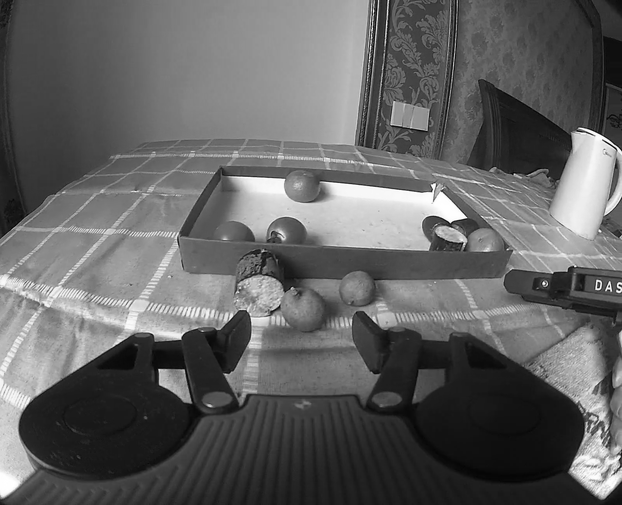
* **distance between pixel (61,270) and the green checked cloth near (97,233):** 0.07 metres
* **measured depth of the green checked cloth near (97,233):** 0.26 metres
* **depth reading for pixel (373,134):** 0.91 metres
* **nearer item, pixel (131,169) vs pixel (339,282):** Pixel (339,282)
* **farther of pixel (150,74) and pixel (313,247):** Pixel (150,74)
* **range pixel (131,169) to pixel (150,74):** 0.46 metres
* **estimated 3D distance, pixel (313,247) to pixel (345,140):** 0.84 metres
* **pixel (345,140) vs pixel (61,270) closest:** Pixel (61,270)
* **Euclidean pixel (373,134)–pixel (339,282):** 0.82 metres
